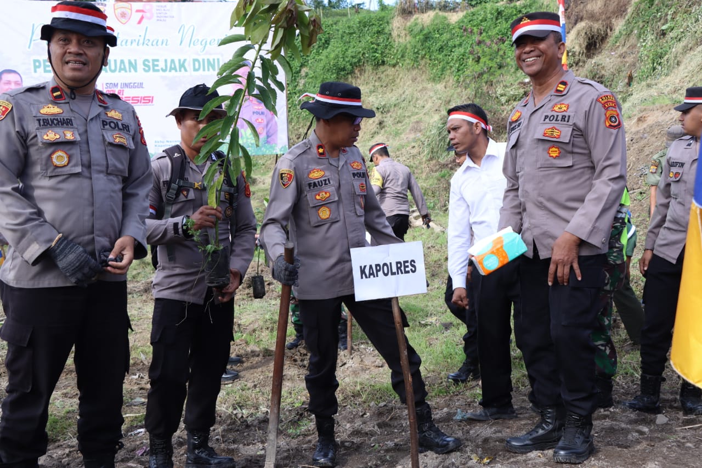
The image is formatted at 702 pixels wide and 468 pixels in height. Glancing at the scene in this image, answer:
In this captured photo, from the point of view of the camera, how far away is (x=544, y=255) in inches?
130

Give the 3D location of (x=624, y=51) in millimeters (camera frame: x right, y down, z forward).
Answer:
(5802, -3868, 13203)

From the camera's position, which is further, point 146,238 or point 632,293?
point 632,293

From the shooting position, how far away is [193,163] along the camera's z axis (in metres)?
3.61

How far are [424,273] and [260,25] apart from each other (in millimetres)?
1481

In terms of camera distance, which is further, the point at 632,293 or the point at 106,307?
the point at 632,293

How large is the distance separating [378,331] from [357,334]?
3036 millimetres

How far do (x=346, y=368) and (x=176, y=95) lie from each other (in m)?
4.34

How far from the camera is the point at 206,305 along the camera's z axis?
3.58 meters

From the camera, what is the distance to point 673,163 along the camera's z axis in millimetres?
4320

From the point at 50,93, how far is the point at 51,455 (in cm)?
233

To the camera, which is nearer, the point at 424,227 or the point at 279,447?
the point at 279,447

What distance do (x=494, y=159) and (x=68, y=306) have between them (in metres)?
2.88

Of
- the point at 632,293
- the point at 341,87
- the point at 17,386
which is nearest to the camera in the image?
the point at 17,386

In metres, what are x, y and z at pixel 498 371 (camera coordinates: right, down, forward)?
(0.97, 0.90, 4.09)

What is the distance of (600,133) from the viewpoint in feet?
10.2

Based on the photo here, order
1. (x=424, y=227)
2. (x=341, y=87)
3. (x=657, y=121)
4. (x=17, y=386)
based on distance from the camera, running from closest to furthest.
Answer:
1. (x=17, y=386)
2. (x=341, y=87)
3. (x=657, y=121)
4. (x=424, y=227)

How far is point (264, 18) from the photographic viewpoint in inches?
116

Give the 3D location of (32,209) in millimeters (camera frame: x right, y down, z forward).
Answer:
(-1448, -110, 2830)

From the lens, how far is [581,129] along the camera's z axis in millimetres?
3164

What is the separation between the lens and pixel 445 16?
19453 millimetres

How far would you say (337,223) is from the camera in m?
3.60

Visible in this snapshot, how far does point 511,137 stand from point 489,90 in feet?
41.3
